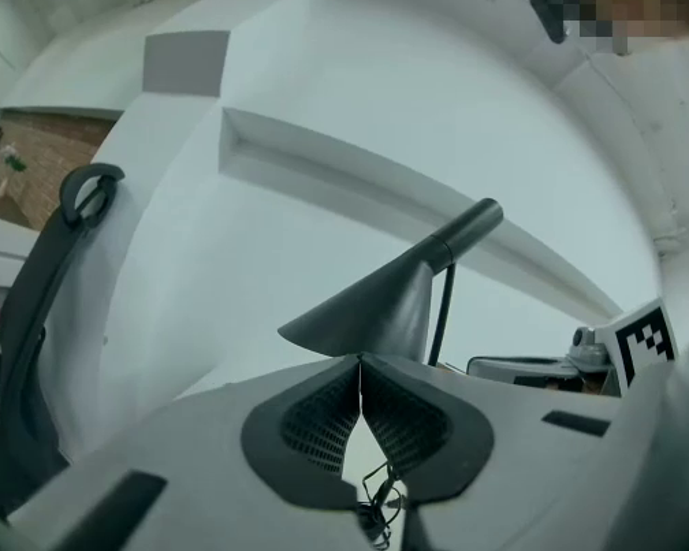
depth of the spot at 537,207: 535 mm
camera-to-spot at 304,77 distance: 455 mm
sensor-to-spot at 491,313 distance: 673 mm
